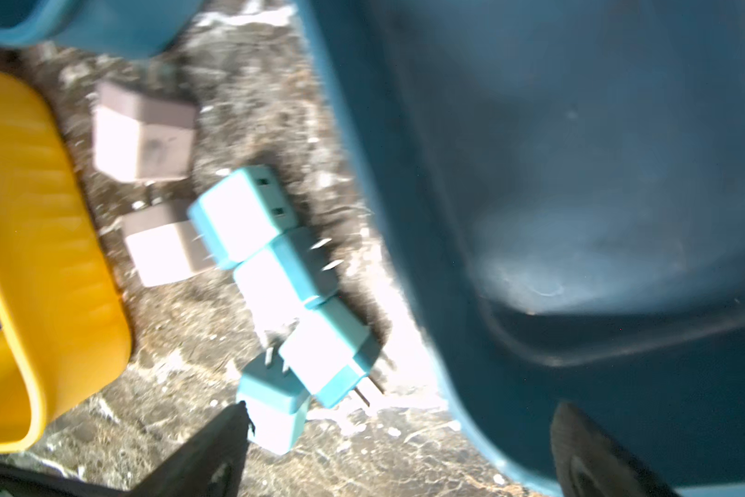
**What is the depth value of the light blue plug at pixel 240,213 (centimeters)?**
17.1

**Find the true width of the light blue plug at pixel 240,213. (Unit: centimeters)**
5.2

